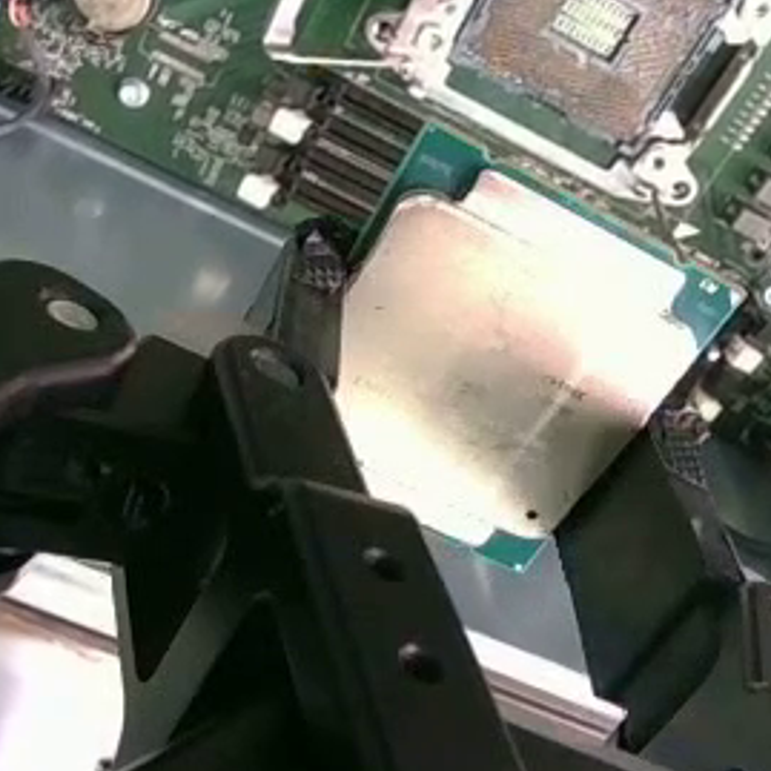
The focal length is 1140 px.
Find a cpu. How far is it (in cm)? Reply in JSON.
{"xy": [528, 331], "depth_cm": 15.4}
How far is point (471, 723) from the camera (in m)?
0.078
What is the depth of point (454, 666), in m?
0.083
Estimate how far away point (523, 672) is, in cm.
21.7
